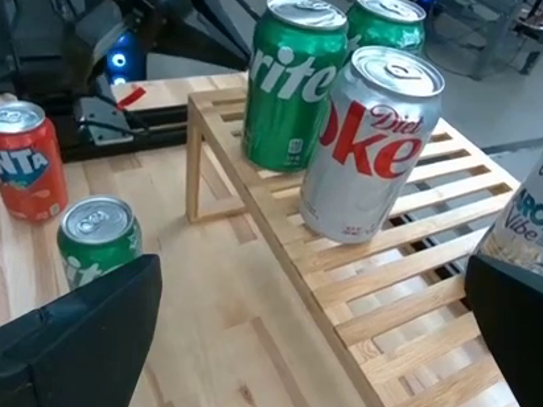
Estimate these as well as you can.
With respect to the Diet Coke can at pixel column 387, row 86, the red can at pixel column 17, row 128 is positioned to the left in the frame.
If the red can at pixel column 17, row 128 were picked up and set down at the green can at pixel column 300, row 29, it would have traveled across the image to the right.
the depth move for the red can at pixel column 17, row 128 to reach the green can at pixel column 300, row 29, relative to the camera, is closer
